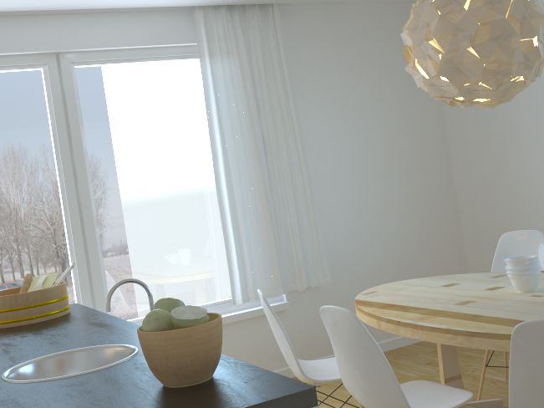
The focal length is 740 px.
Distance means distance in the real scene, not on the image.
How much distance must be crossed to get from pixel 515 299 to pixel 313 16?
305cm

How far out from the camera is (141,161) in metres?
5.05

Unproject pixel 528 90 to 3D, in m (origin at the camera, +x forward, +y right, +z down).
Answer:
(5.31, 1.83, -0.81)

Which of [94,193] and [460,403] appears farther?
[94,193]

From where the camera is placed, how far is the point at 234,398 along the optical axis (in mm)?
1575

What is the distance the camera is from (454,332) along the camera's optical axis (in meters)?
2.92

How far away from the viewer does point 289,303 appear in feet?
17.6

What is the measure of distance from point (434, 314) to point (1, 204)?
2.82 meters

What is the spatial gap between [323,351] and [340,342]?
2733 millimetres

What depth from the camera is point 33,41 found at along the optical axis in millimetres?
4675

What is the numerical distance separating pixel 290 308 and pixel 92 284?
1421 mm

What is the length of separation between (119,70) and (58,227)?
1147 millimetres

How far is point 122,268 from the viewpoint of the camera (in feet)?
16.3

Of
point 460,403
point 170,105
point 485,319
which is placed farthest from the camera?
point 170,105

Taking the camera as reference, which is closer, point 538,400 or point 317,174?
point 538,400

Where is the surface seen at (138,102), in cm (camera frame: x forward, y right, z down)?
(506, -92, -70)

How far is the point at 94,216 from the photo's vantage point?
4.88 m

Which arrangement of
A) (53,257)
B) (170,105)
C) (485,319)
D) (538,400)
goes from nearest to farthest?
(538,400) < (485,319) < (53,257) < (170,105)

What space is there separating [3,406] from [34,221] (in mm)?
3076

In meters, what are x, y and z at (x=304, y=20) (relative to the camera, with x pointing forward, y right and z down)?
(5.58, 0.25, -1.39)

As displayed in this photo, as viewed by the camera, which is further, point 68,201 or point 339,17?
point 339,17

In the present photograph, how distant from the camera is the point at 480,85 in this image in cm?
311

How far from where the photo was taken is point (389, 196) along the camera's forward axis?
19.2 ft
